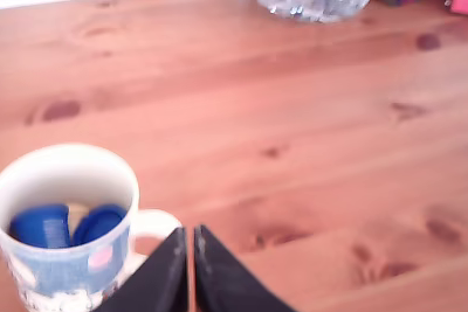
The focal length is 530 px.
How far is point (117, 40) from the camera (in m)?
0.586
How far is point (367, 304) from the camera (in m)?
0.337
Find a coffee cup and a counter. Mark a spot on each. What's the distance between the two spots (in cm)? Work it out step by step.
Coffee cup: at (67, 238), depth ≈ 30.4 cm
Counter: at (291, 157), depth ≈ 44.2 cm
Difference in the image plane ≈ 16.7 cm
Depth difference = 44.2 - 30.4 = 13.8 cm
Straight-line distance = √(difference in the image plane² + depth difference²) = √(16.7² + 13.8²) = 21.7 cm
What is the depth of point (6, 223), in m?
0.296
